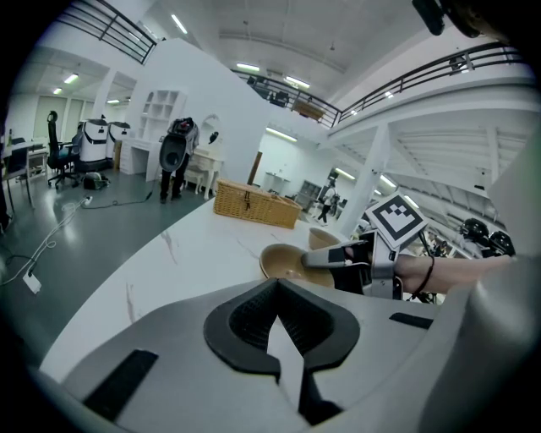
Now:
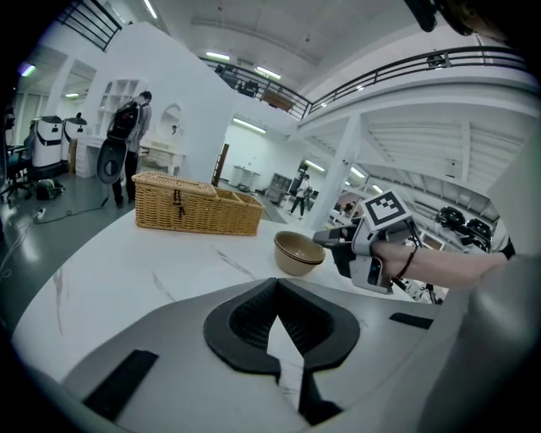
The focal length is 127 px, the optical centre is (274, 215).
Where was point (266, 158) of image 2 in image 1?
[297, 165]
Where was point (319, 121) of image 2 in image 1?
[348, 130]
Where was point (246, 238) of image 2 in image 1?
[286, 230]
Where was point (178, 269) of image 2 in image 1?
[250, 239]
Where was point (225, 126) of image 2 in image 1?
[260, 135]
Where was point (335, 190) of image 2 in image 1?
[363, 199]
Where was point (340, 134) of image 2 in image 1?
[370, 143]
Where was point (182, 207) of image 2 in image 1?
[249, 203]
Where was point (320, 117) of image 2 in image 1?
[350, 126]
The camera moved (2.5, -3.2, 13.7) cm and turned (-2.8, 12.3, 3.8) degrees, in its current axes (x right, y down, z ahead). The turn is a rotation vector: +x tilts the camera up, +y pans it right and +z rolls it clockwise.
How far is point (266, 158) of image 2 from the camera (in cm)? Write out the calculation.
Same point in image 1: (297, 165)
Lens distortion: small
Corrected for the turn = (297, 165) rotated by (2.8, -12.3, -3.8) degrees = (266, 158)
Shift in x = 266 - 266 = 0 px, too small to triangulate
Depth by eye ≈ 477.1 cm
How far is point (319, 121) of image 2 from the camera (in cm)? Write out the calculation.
Same point in image 1: (348, 130)
Lens distortion: too large to triangulate
Depth by eye ≈ 260.2 cm
